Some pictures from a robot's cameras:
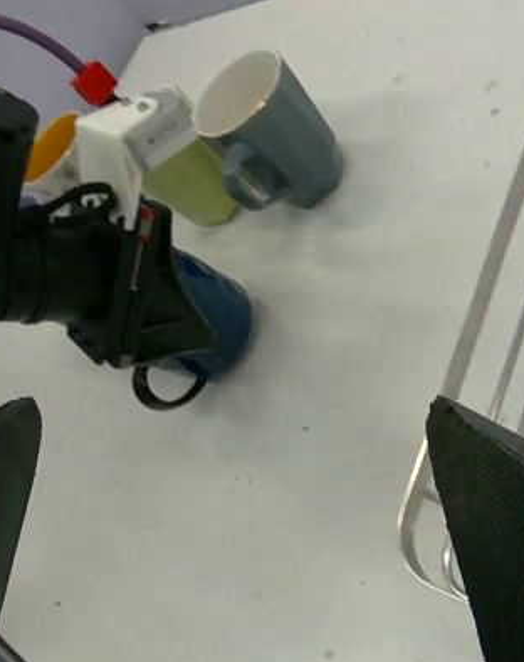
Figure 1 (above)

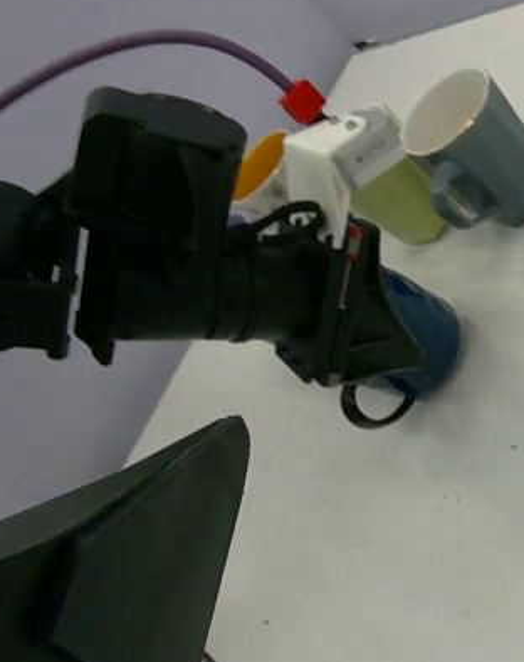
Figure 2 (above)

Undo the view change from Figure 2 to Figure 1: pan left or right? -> left
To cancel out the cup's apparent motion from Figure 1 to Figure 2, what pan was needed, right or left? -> right
